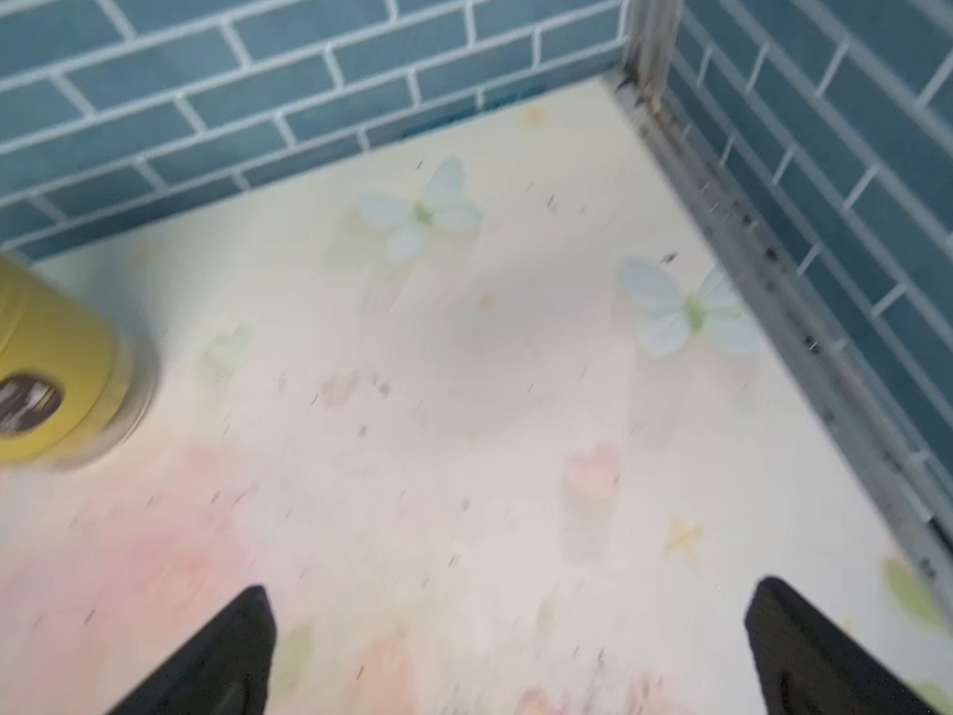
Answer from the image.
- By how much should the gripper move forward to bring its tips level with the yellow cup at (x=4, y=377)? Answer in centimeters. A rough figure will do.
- 17 centimeters
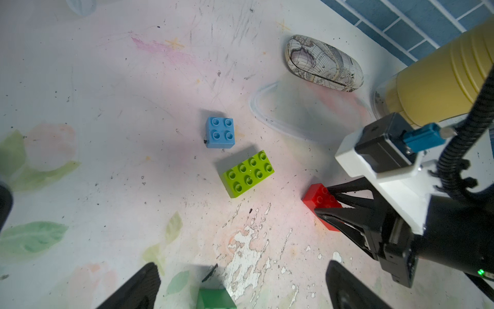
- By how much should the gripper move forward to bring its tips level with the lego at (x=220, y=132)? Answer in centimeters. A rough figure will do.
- 14 centimeters
